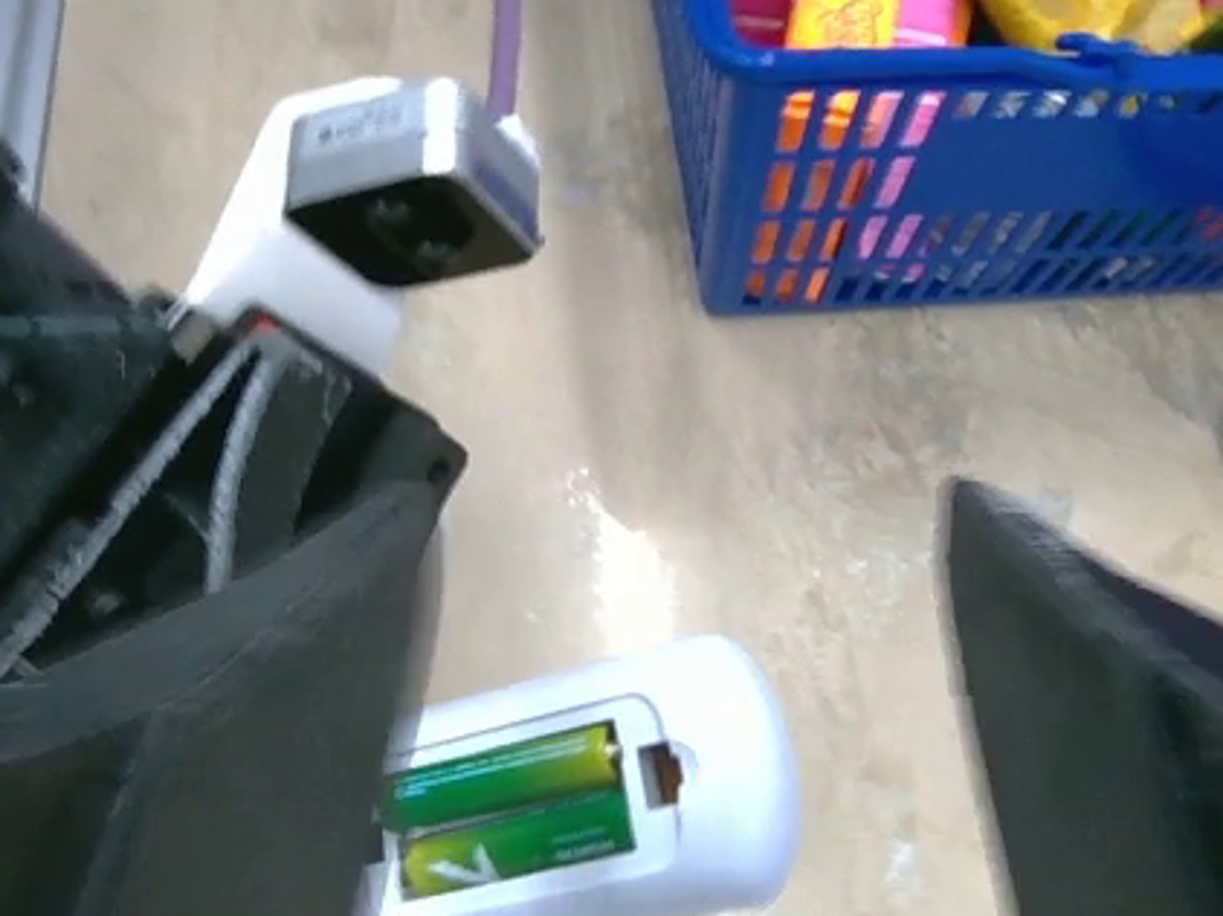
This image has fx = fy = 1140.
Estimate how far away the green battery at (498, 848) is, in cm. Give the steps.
Real size ≈ 4.1 cm
Endpoints: (402, 871), (631, 818)
Size in pixels = √((631 - 402)² + (871 - 818)²) = 235 px
Distance = focal length × real size / size in pixels = 1140 × 4.1 / 235 = 19.9 cm
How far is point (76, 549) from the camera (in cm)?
20.9
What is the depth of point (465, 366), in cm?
52.4
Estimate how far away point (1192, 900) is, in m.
0.077
